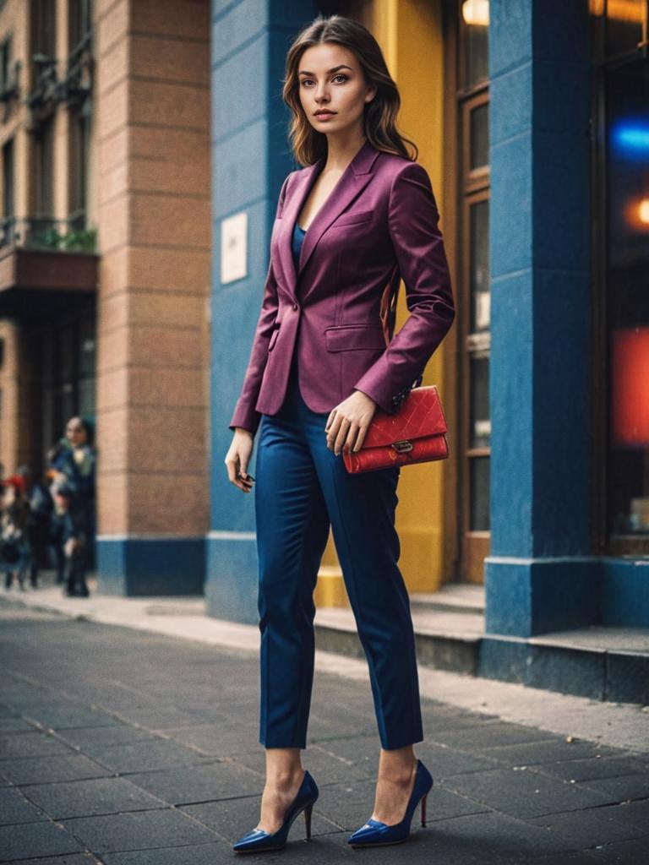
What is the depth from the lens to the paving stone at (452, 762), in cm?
458.2
